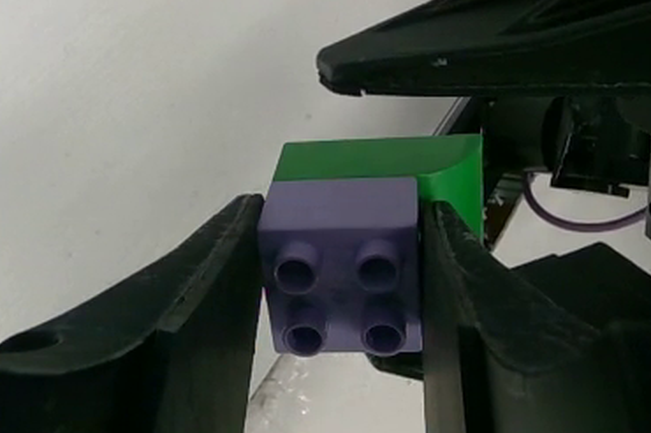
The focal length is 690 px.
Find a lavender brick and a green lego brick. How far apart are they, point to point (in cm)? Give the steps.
Lavender brick: pixel (338, 240), depth ~ 13.1 cm
Green lego brick: pixel (444, 164), depth ~ 15.1 cm
Difference in the image plane ~ 2.6 cm
Depth difference = 15.1 - 13.1 = 2.0 cm
Total distance = sqrt(difference in the image plane**2 + depth difference**2) = sqrt(2.6**2 + 2.0**2) = 3.3 cm
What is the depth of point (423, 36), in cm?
13.3
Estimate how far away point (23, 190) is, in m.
0.301
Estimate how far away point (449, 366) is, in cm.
8.4
